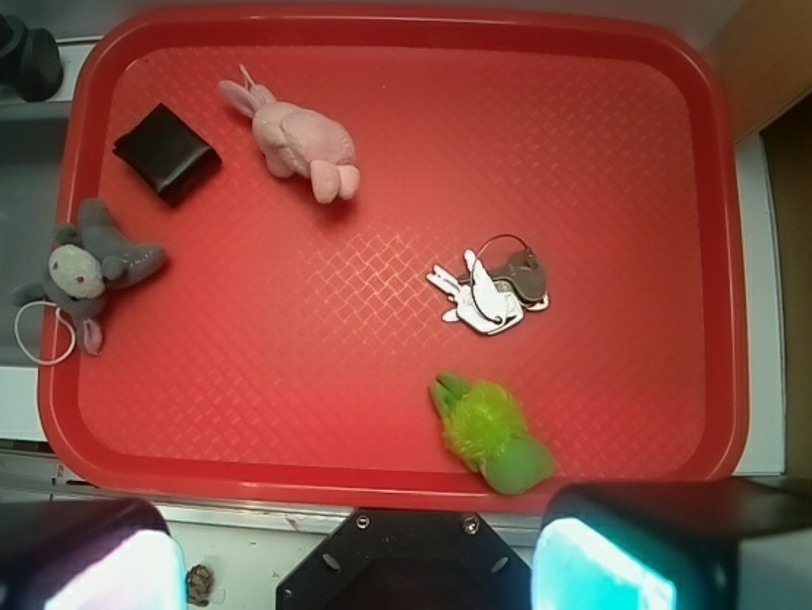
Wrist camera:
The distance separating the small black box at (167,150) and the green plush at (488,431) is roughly 25.2 cm.
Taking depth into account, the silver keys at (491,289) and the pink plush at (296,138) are 14.4 cm apart.
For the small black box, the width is 5.5 cm.
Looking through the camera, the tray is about 29.0 cm away.
